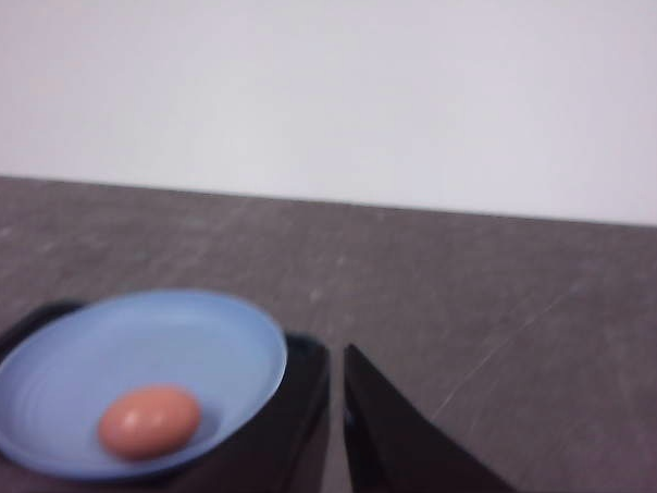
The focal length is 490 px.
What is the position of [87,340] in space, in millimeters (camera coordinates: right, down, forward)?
(-197, 77, 409)

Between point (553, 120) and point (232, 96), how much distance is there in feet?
1.522

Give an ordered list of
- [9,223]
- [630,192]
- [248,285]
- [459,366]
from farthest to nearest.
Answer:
[630,192] > [9,223] > [248,285] > [459,366]

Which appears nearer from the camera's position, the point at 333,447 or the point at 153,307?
the point at 333,447

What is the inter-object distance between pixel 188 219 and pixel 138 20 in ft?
0.965

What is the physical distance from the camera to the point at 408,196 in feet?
2.506

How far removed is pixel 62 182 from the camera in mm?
813

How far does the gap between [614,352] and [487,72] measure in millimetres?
406

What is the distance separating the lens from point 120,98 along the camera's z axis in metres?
0.759

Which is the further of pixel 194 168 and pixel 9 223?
pixel 194 168

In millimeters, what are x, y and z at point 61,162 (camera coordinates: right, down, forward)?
(-438, -138, 816)

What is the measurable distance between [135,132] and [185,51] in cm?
15.4

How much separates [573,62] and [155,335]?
61.8 cm

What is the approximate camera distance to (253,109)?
2.424 ft

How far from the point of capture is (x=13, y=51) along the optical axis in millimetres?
747

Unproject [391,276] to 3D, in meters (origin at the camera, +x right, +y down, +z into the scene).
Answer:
(0.071, 0.035, 0.560)

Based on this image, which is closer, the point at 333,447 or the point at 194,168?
the point at 333,447

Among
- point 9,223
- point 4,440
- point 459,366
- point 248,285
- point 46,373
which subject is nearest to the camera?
point 4,440

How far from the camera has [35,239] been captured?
2.017ft

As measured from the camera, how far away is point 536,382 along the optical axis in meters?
0.407

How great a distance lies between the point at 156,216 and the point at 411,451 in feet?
2.214

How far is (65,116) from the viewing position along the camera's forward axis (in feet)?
2.566

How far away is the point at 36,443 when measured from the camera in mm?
315
